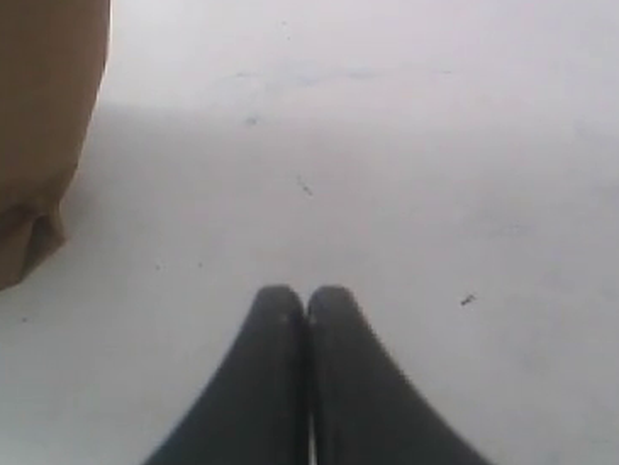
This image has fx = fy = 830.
Range to the surface at [214, 221], in centimeters?
39.9 cm
The surface at [167, 268] or the surface at [618, 426]: which one is nearer the camera?
The surface at [618, 426]
Between the surface at [175, 321] and the surface at [552, 85], which is at greater depth?
The surface at [552, 85]
Does the surface at [206, 95] lie farther from the camera than the surface at [87, 384]?
Yep
How far do you reckon the surface at [175, 321] is from the surface at [87, 384], in centimeters?
4.3 cm
How much is the distance from the surface at [214, 221] to the surface at [206, 95], in centimeters?
11.8 cm
